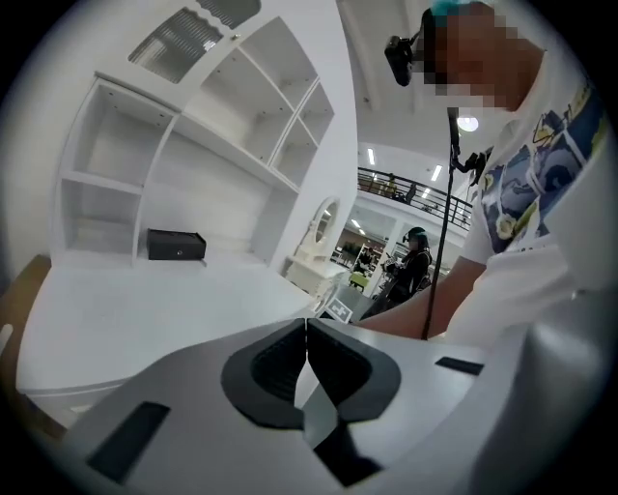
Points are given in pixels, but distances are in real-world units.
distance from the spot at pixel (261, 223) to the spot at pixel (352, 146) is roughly 150.6 cm
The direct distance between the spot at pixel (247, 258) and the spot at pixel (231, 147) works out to 62.0 cm.
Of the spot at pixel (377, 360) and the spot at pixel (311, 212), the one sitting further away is the spot at pixel (311, 212).
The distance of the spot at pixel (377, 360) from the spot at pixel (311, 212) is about 142.1 cm.
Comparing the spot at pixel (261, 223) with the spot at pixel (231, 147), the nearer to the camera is the spot at pixel (231, 147).
